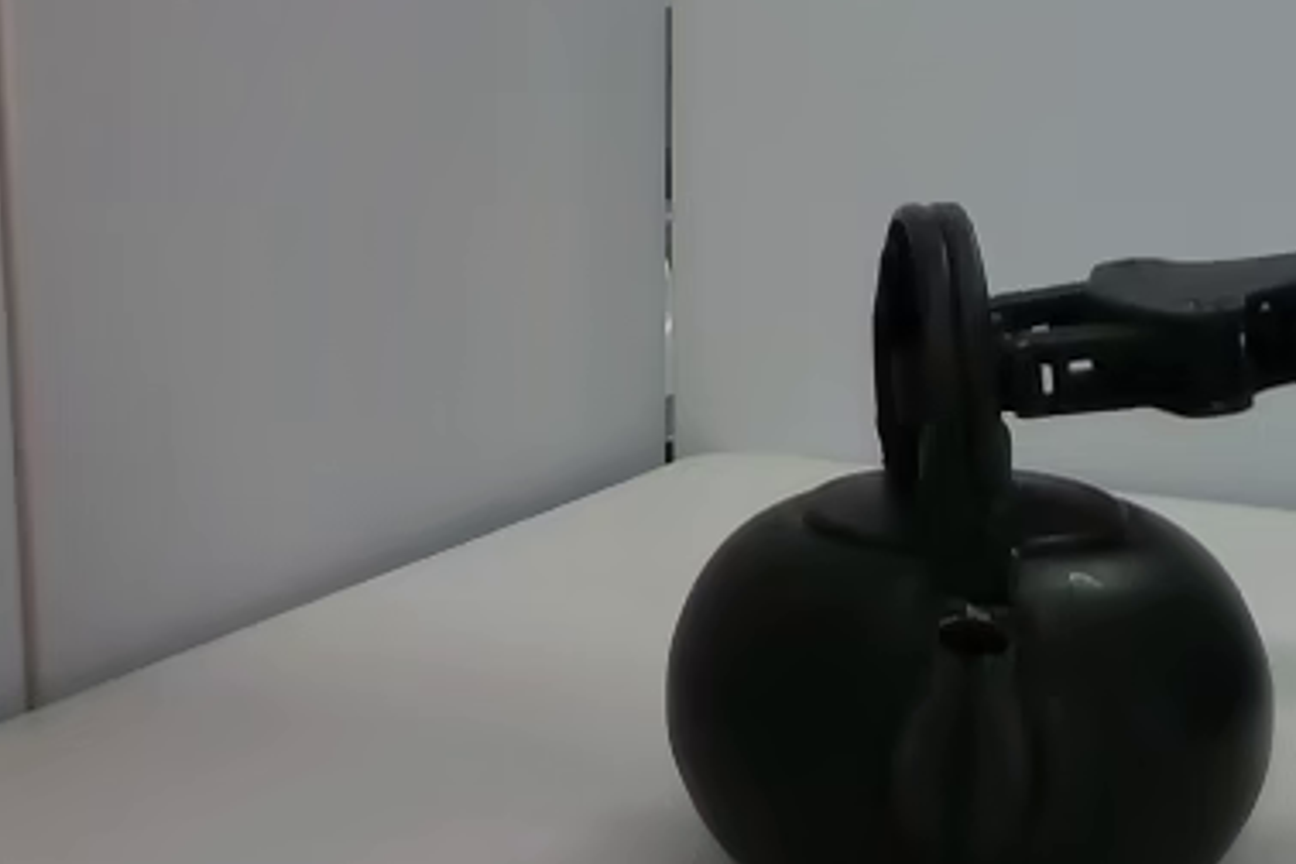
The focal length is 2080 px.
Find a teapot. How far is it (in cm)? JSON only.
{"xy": [968, 684], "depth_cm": 42.0}
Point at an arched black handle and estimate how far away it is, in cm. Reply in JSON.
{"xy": [937, 420], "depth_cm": 43.5}
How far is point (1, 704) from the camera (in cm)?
60.5
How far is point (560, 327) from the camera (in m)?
0.860
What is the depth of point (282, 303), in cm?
69.9
